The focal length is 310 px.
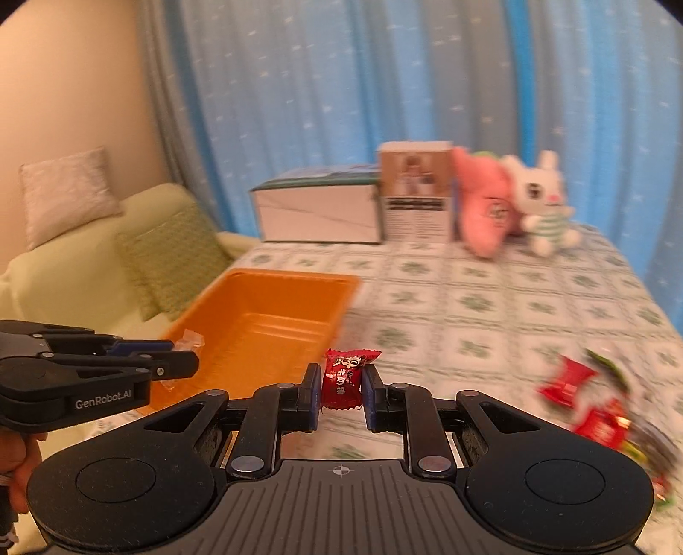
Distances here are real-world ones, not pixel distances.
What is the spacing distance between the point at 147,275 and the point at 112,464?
1266 millimetres

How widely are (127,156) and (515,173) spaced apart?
1644 mm

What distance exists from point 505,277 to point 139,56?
6.196 ft

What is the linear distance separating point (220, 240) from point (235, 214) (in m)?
0.164

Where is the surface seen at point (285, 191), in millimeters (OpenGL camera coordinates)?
(-113, 214, -626)

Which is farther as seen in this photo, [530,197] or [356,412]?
[530,197]

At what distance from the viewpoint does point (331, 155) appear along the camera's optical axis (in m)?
0.946

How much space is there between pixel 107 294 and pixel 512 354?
1.372 meters

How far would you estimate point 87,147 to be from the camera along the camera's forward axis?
3.399ft

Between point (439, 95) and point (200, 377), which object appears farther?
point (439, 95)

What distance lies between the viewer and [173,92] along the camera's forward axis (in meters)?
1.087

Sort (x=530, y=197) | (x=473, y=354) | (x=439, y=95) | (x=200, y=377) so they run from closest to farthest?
(x=473, y=354)
(x=200, y=377)
(x=530, y=197)
(x=439, y=95)

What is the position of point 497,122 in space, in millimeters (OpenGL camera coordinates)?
(359, 394, -587)

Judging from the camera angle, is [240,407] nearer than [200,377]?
Yes

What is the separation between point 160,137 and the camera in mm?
1304

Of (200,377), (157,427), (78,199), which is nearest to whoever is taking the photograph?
(157,427)

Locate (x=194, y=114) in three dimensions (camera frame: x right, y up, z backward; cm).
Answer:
(-66.1, 81.7, -116.6)

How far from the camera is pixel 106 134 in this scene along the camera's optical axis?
43.33 inches

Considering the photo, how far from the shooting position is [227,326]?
0.453 meters

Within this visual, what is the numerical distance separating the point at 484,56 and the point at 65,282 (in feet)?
5.012

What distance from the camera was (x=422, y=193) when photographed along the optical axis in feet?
1.837

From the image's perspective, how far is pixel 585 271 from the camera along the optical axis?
1.465 feet

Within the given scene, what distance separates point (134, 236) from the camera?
109.1 centimetres
